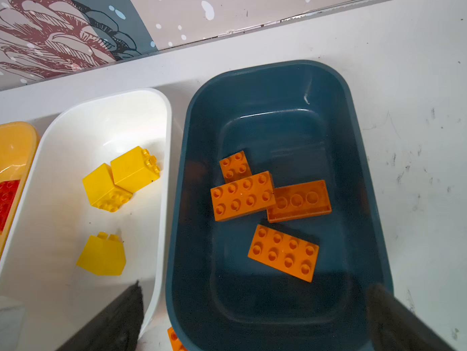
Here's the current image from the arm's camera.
Where is the dark teal-blue plastic tray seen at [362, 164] relative to my fingertips, in my own frame, in meters? Answer in JSON. Count right and up and forward as positive. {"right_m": 0.086, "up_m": 0.008, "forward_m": 0.103}
how much distance between gripper fingers and the long red brick
Answer in meters. Answer in JSON. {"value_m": 0.373}
